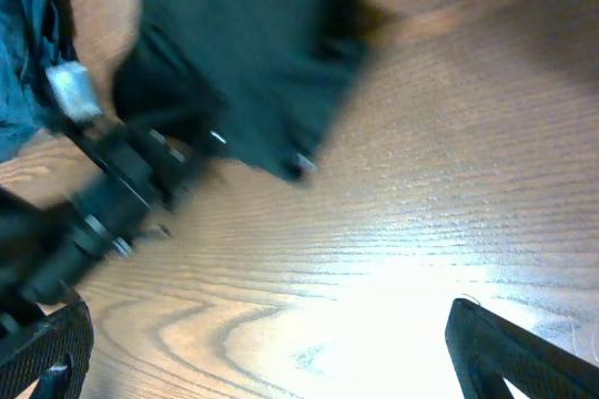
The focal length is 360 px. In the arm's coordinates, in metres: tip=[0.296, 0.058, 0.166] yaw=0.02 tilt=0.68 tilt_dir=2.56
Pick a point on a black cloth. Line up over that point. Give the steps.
Black cloth: at (263, 57)
Where the gripper would land: (413, 237)
Gap right in the picture ≈ -0.108 m
Gap up in the picture ≈ 0.131 m
Picture right, in the arm's axes = (cos(yaw), sin(yaw)) = (cos(0.02), sin(0.02)) = (1.000, 0.020)
Picture up, in the arm's axes = (-sin(yaw), cos(yaw)) = (-0.020, 1.000)
Move = gap right · picture right + gap up · picture up = -0.108 · (1.000, 0.020) + 0.131 · (-0.020, 1.000) = (-0.111, 0.129) m
Target = tip + move = (0.296, 0.058) + (-0.111, 0.129) = (0.185, 0.187) m
Distance to move = √((-0.111)² + 0.129²) = 0.170 m
Already lined up (within 0.02 m)? 0.170 ≥ 0.02, so no
